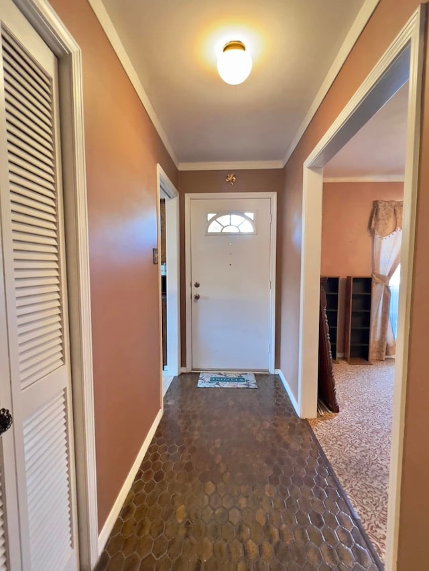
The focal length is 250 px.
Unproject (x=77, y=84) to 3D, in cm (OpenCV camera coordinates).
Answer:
(-50, -73, 92)

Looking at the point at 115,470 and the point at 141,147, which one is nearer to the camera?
the point at 115,470

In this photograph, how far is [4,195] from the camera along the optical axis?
66cm

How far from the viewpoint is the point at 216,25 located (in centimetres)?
118

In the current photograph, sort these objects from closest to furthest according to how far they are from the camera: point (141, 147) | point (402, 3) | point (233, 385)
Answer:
point (402, 3) < point (141, 147) < point (233, 385)

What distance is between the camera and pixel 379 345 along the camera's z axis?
11.1 feet

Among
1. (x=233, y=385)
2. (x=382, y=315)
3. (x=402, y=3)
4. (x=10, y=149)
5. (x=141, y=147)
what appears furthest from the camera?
(x=382, y=315)

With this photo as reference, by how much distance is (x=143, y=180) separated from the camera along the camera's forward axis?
66.1 inches

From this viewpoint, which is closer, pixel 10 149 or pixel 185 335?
pixel 10 149

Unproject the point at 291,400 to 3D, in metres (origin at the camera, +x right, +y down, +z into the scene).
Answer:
(0.71, 1.07, 2.34)

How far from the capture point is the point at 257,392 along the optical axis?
2510 mm

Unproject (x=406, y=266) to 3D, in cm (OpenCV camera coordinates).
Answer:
(62, -6, 82)

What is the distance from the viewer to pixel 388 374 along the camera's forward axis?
2.93 m

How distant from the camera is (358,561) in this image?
1.08 metres

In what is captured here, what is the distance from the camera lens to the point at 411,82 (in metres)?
0.79

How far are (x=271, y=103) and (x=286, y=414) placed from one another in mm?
2411

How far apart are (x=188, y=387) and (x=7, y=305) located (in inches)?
87.2

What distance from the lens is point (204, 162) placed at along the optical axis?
9.09 feet

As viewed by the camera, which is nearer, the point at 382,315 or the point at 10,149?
the point at 10,149

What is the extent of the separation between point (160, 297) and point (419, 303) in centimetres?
168

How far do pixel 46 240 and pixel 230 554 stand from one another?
150cm

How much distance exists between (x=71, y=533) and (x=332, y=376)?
6.65ft

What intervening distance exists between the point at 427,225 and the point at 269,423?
72.1 inches
